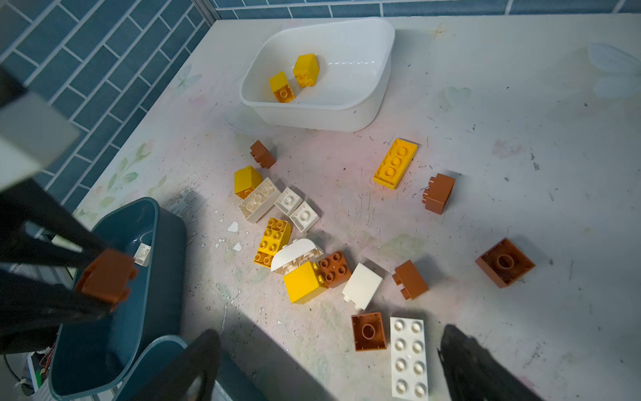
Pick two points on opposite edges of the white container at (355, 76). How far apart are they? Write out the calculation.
Physical size ≈ 17.1 cm
Edge pixels: (312, 128), (320, 24)
Size in pixels = sqrt((320 - 312)^2 + (128 - 24)^2) = 104 px
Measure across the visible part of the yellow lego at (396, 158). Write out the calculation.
Physical size ≈ 6.8 cm
Edge pixels: (382, 185), (407, 141)
Size in pixels = sqrt((407 - 382)^2 + (185 - 141)^2) = 51 px
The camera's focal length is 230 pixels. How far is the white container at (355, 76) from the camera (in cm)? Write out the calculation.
Distance from the camera = focal length * physical size / size in pixels = 230 * 17.1 / 104 = 37.8 cm
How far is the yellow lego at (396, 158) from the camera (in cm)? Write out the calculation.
Distance from the camera = focal length * physical size / size in pixels = 230 * 6.8 / 51 = 30.7 cm
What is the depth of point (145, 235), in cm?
42.4
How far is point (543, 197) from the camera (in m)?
0.245
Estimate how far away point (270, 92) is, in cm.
42.7
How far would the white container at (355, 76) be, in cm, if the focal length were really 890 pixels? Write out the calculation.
Distance from the camera = focal length * physical size / size in pixels = 890 * 17.1 / 104 = 146.3 cm
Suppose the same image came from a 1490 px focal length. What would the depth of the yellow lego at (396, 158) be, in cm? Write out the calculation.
Distance from the camera = focal length * physical size / size in pixels = 1490 * 6.8 / 51 = 198.7 cm
